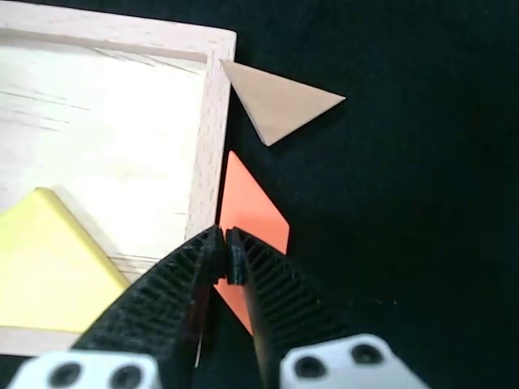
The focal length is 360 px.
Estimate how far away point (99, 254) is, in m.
0.14
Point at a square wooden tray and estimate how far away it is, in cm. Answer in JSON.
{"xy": [206, 146], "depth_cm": 13.9}
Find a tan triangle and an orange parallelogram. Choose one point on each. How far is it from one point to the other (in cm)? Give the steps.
Tan triangle: pixel (276, 101), depth ≈ 14.2 cm
Orange parallelogram: pixel (250, 207), depth ≈ 14.2 cm
Gap in the image plane ≈ 4.2 cm
Depth gap = 14.2 - 14.2 = 0.0 cm
Total distance = √(gap in the image plane² + depth gap²) = √(4.2² + 0.0²) = 4.2 cm
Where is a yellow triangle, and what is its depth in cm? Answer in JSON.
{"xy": [49, 267], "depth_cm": 13.4}
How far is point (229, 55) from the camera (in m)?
0.14
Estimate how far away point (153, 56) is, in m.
0.14
